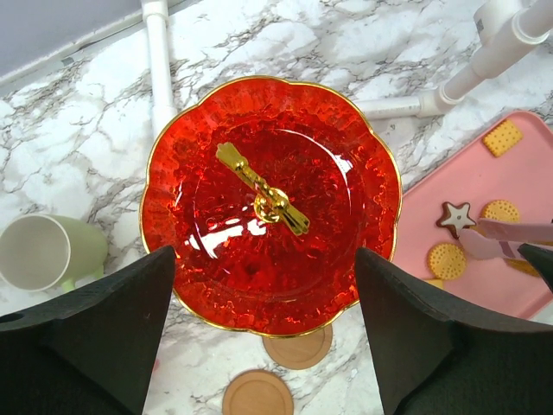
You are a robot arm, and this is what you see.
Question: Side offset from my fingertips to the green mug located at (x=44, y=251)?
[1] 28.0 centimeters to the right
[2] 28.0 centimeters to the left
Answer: [2] 28.0 centimeters to the left

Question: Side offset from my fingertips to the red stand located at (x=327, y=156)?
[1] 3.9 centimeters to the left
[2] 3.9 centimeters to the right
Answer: [2] 3.9 centimeters to the right

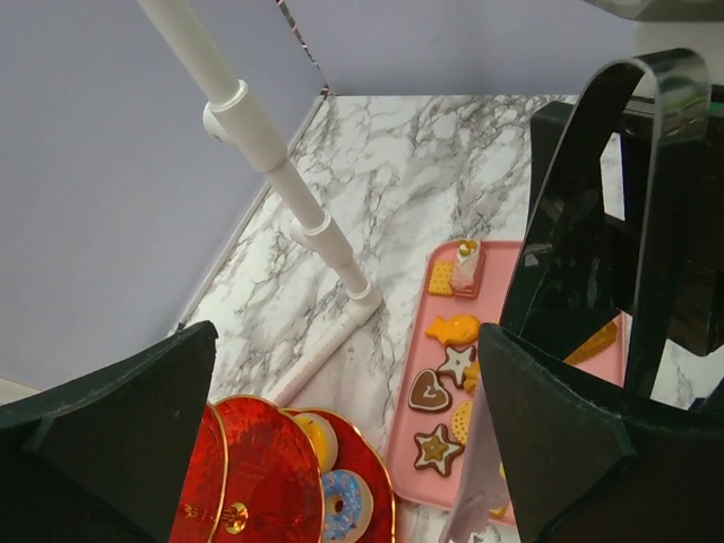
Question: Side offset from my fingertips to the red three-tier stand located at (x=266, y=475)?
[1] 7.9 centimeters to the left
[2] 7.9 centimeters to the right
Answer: [1] 7.9 centimeters to the left

